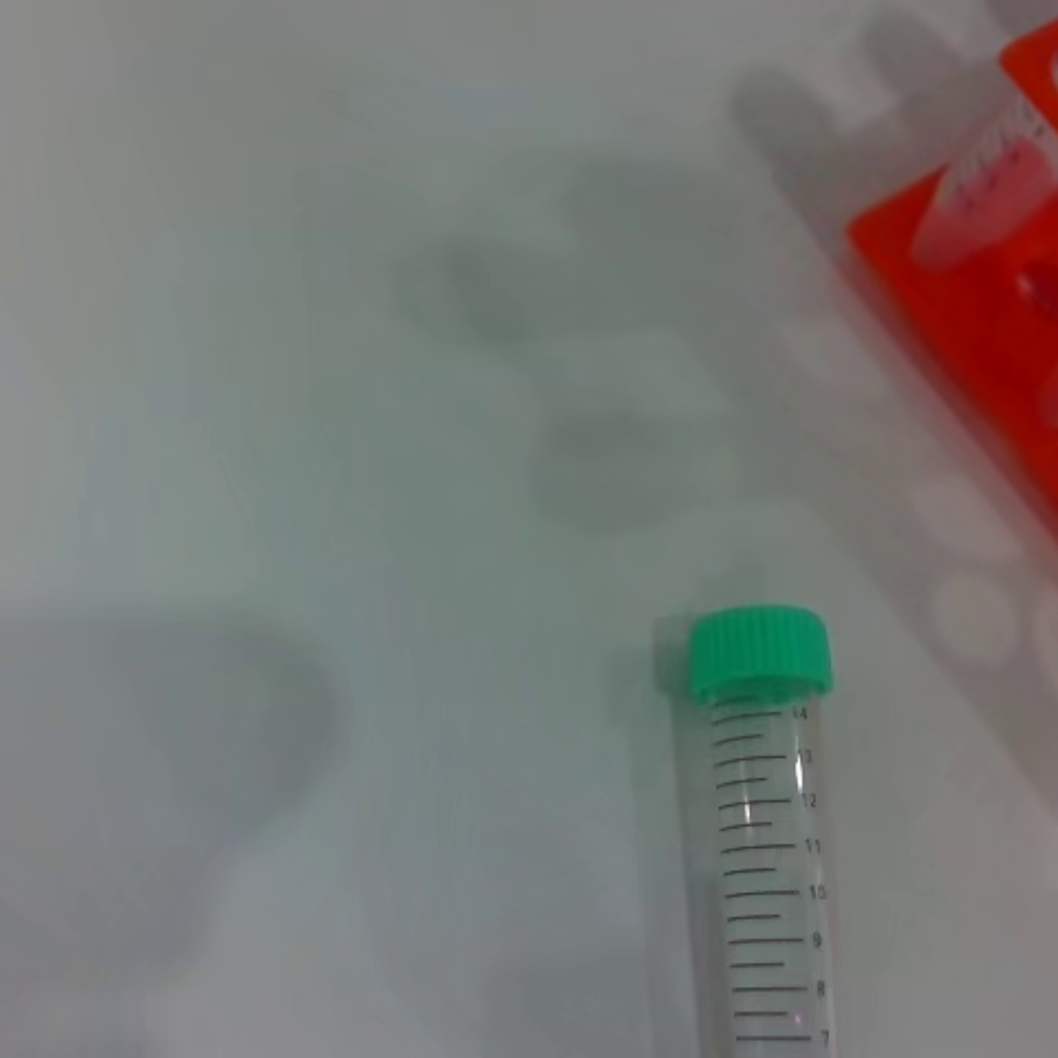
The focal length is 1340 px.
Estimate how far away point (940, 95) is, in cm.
25.2
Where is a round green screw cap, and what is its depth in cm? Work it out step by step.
Pixel: (750, 651)
Endpoints: (691, 653), (829, 653)
Apparent size = 829 - 691 = 138 px
Real size ≈ 1.9 cm
Distance from the camera = focal length · real size / apparent size = 1340 · 1.9 / 138 = 18.4 cm
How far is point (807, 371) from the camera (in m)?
0.221
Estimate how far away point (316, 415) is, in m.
0.192
